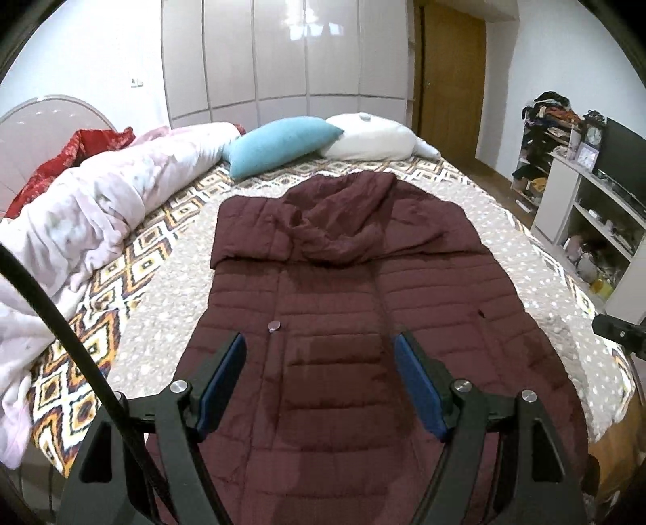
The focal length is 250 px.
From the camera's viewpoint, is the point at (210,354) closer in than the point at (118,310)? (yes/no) Yes
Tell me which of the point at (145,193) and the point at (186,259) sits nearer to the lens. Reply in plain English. Going with the point at (186,259).
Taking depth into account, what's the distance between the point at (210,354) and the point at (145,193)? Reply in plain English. 58.4 cm
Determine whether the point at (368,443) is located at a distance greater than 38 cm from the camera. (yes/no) No
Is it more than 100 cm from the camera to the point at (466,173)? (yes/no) Yes
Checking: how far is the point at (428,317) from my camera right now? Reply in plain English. Close to 30.2 cm.
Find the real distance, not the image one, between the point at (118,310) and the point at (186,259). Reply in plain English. About 17.7 cm apart.
